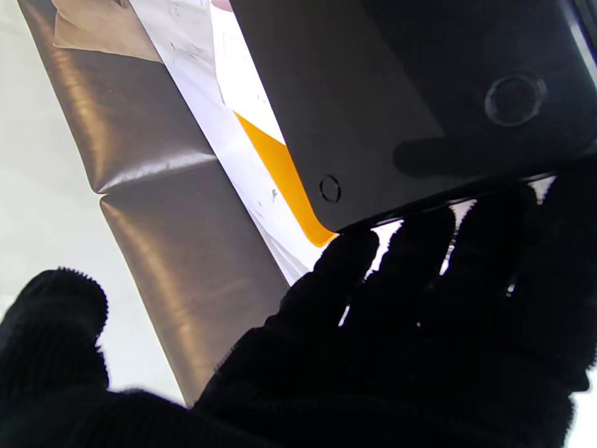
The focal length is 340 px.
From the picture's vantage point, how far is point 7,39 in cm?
50.2

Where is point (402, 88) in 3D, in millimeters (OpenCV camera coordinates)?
(33, -43, 110)

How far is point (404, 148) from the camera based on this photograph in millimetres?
117

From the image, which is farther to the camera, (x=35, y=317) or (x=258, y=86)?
(x=258, y=86)

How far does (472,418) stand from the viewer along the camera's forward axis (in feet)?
0.244

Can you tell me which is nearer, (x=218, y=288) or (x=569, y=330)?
(x=569, y=330)

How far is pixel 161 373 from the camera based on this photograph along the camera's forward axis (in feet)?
1.326

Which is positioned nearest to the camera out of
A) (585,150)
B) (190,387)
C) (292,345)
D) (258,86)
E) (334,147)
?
(585,150)

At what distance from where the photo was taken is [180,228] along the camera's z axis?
18.85 inches

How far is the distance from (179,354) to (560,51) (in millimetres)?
446

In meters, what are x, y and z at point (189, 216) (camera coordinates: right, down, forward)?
(-0.158, -0.011, 0.491)

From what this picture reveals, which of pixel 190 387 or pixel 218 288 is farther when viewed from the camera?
pixel 218 288

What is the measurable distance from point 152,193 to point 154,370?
237mm

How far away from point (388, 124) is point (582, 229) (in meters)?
0.064

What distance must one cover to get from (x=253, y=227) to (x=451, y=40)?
17.55 inches

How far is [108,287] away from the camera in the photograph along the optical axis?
41.9cm

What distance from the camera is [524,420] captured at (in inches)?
2.83

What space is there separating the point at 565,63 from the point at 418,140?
0.139 ft

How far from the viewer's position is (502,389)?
0.076 metres

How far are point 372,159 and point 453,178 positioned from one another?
32 mm

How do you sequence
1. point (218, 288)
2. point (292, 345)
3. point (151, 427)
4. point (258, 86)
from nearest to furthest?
point (151, 427), point (292, 345), point (258, 86), point (218, 288)

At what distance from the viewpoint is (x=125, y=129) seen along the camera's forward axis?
0.512m

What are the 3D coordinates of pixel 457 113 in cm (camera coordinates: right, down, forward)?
(4.6, -3.2, 9.9)
